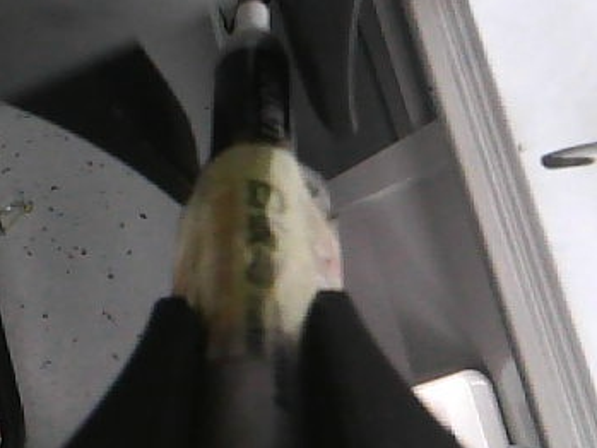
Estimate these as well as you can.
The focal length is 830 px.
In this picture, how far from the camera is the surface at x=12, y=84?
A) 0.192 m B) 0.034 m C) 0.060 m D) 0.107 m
C)
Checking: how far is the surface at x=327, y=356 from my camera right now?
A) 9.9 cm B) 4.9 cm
A)
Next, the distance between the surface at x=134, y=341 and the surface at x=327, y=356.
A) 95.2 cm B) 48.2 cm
A)
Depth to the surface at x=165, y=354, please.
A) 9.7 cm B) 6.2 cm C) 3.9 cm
A)
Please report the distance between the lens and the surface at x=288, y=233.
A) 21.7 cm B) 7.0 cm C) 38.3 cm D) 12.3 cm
D)
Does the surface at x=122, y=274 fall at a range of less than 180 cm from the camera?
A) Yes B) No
A)
